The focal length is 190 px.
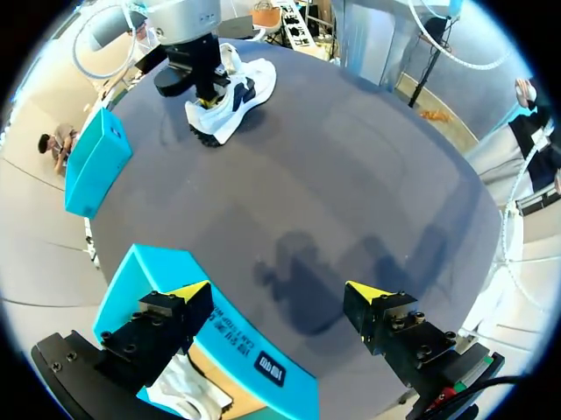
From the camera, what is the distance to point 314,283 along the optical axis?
11.60 inches

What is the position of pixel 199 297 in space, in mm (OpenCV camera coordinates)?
(-42, 44, 85)

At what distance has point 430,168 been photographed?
1.013 ft

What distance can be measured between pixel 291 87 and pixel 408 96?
5.420 ft

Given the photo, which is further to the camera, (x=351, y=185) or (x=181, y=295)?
(x=351, y=185)

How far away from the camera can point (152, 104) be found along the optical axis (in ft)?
1.639

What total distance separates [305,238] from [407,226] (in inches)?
7.92

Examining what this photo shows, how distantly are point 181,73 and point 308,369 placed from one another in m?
0.548

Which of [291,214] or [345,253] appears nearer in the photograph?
[345,253]

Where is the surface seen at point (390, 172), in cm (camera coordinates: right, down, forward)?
(22.6, -8.4, 32.0)

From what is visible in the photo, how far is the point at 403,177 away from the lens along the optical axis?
12.38 inches

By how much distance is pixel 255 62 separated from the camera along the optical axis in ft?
1.125

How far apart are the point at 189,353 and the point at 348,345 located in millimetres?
323

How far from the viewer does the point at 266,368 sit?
0.644ft

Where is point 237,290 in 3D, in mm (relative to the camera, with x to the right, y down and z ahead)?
(-74, 136, 308)

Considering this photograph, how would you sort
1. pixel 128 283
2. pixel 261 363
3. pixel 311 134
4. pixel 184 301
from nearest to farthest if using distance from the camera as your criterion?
1. pixel 184 301
2. pixel 261 363
3. pixel 128 283
4. pixel 311 134

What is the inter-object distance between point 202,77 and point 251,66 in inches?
6.97

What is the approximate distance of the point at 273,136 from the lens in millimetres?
372

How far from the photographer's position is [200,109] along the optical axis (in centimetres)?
29.5

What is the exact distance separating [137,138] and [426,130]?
0.881 meters

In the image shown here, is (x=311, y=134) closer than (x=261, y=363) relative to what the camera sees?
No

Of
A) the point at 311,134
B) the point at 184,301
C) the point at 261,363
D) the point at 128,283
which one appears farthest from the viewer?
the point at 311,134

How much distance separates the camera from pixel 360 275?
0.940 ft
